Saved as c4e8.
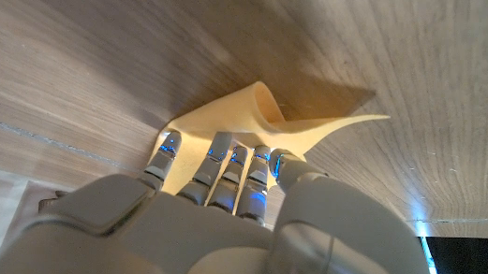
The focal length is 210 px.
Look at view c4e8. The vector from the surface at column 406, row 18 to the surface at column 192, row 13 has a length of 8 cm.
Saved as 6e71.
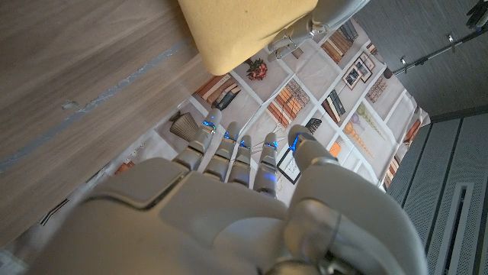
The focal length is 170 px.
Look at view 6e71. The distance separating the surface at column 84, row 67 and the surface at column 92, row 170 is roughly 31 cm.
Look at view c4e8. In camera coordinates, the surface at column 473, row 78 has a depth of 12 cm.
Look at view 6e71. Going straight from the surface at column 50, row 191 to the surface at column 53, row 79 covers 27 cm.
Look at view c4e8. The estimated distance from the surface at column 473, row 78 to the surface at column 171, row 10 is 15 cm.
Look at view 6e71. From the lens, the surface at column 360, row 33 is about 80 cm away.
